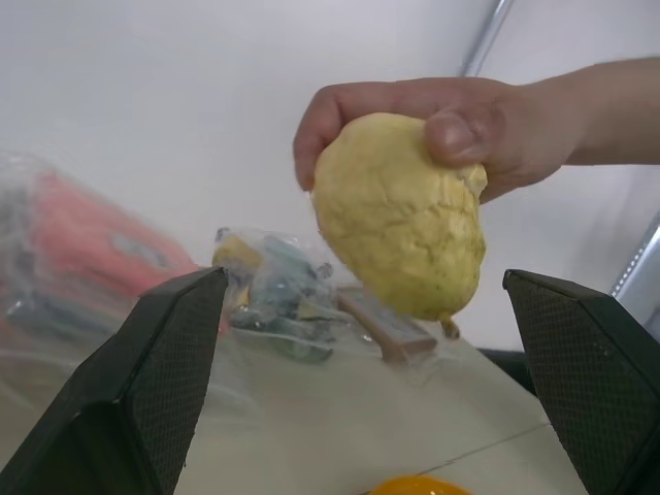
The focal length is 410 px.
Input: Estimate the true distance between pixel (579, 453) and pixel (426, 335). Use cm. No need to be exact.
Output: The vector from pixel (579, 453) to pixel (426, 335) has a length of 61 centimetres.
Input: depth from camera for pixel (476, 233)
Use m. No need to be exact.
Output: In this image, the depth of pixel (476, 233) is roughly 0.13 metres.
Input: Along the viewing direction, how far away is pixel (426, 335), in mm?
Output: Relative to the camera, pixel (426, 335) sits at a depth of 666 millimetres.
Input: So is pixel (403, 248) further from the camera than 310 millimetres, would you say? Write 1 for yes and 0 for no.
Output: 0
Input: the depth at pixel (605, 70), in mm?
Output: The depth of pixel (605, 70) is 215 millimetres.
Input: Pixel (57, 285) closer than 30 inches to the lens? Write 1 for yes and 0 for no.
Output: 1
